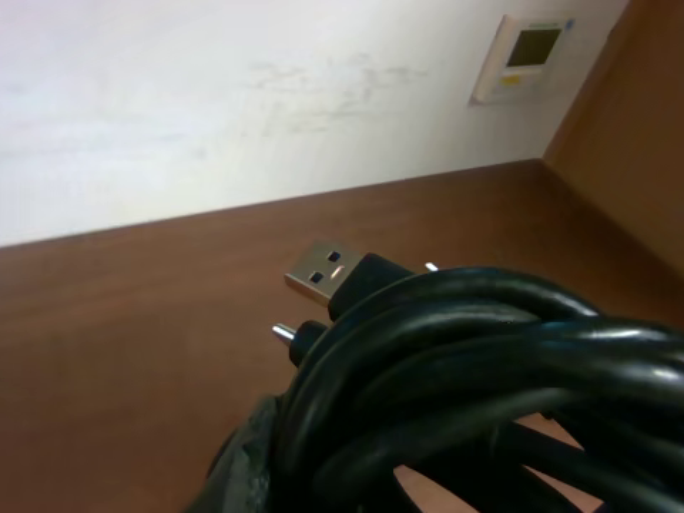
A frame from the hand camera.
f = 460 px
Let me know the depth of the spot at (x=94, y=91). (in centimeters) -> 46.2 centimeters.
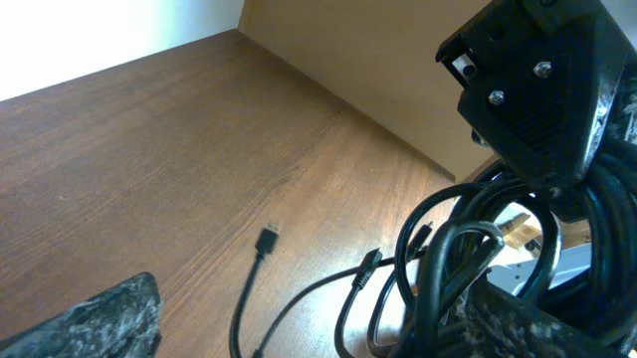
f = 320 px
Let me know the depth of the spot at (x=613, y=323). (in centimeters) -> 8.9 centimeters.
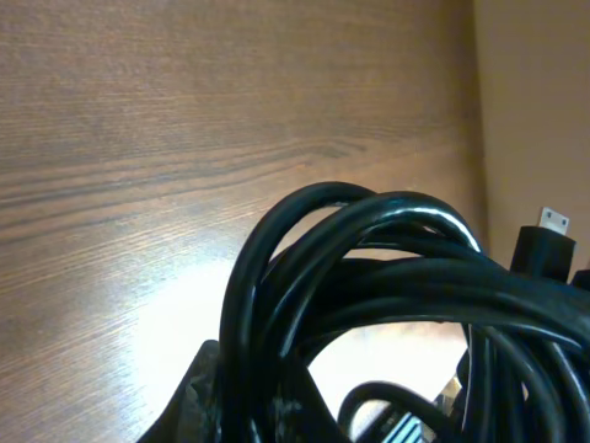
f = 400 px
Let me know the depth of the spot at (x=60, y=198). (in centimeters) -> 22.0 centimeters.
